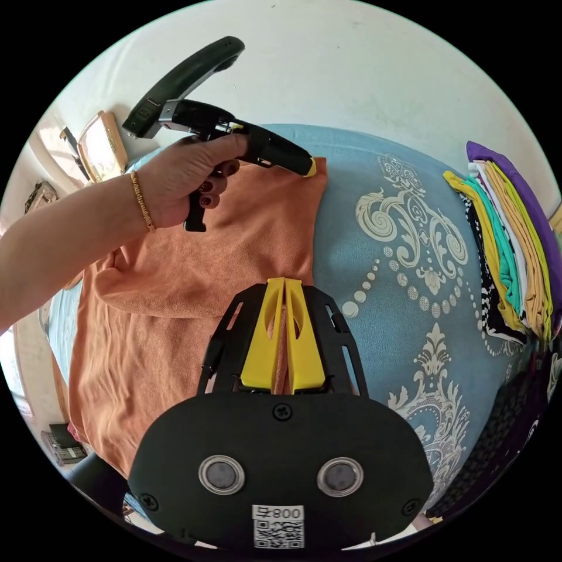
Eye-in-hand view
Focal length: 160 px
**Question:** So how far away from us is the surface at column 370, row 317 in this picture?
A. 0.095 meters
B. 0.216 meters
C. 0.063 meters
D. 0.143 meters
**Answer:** B

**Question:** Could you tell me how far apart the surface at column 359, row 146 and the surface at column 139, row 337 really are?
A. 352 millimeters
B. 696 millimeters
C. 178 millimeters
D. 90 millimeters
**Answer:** B

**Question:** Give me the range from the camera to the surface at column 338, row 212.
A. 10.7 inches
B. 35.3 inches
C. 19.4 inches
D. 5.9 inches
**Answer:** A

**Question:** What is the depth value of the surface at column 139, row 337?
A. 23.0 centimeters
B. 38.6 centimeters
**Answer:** A

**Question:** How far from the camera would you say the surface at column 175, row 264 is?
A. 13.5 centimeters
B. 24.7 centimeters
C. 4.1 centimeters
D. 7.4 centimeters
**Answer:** B

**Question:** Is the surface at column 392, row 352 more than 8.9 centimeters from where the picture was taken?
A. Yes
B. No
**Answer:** A

